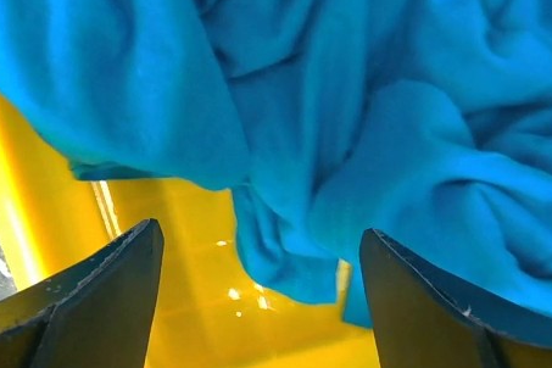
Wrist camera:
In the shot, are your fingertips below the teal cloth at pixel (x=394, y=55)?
Yes

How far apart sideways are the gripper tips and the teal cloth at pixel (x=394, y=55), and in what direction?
Right 0.053 metres

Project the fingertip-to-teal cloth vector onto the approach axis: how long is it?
Approximately 0.072 metres

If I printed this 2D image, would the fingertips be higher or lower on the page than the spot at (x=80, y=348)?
Higher

